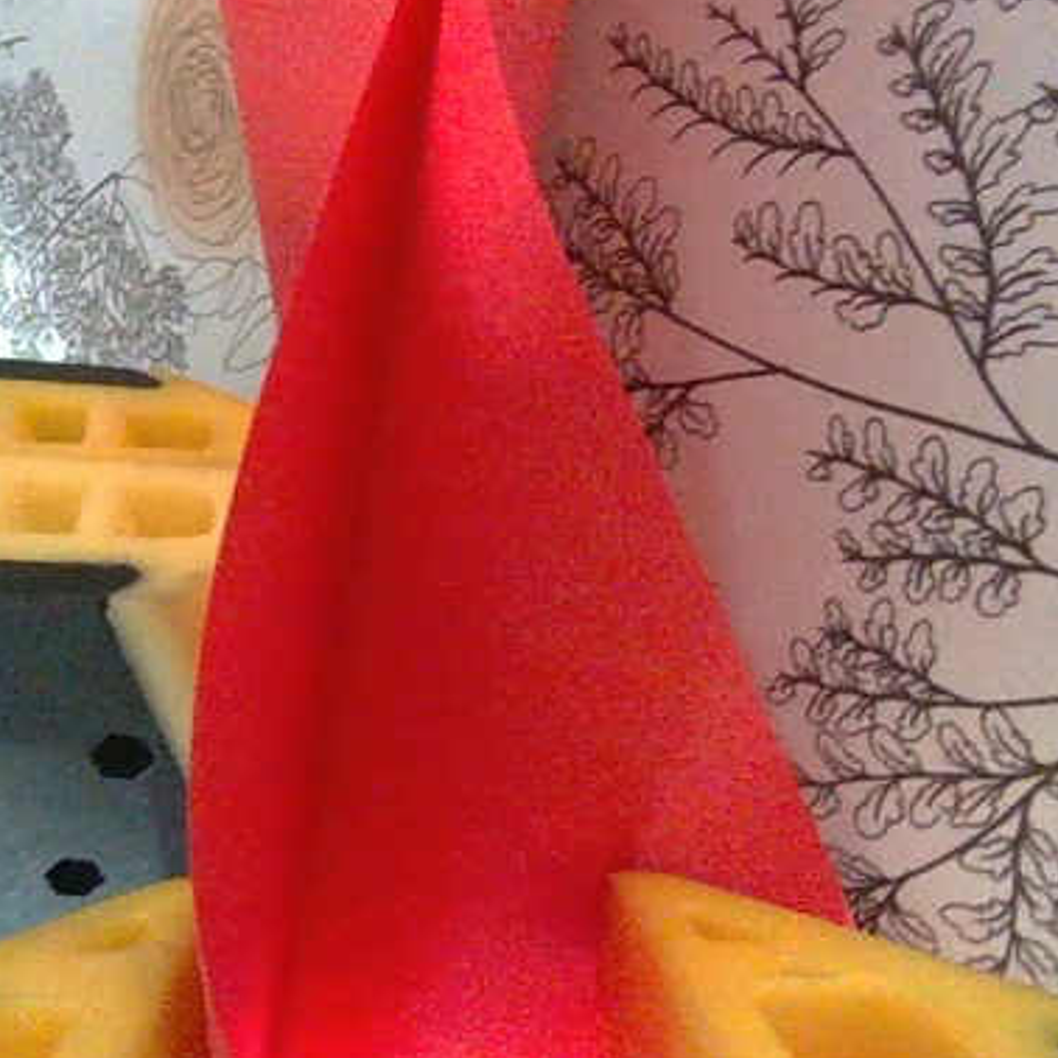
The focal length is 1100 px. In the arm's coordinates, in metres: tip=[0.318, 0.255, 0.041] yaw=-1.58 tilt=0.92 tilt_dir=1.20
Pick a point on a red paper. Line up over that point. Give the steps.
Red paper: at (480, 703)
Where the gripper would land: (473, 905)
Error right in the picture ≈ 0.001 m
Error up in the picture ≈ 0.019 m
Picture right, in the arm's axes = (cos(yaw), sin(yaw)) = (cos(-1.58), sin(-1.58)) = (-0.009, -1.000)
Picture up, in the arm's axes = (-sin(yaw), cos(yaw)) = (1.000, -0.009)
Move = error right × picture right + error up × picture up = 0.001 × (-0.009, -1.000) + 0.019 × (1.000, -0.009) = (0.019, -0.001) m
Goal = tip + move = (0.318, 0.255) + (0.019, -0.001) = (0.337, 0.254) m
Distance to move = √(0.019² + (-0.001)²) = 0.019 m
Already lined up (within 0.02 m)? 0.019 < 0.02, so yes
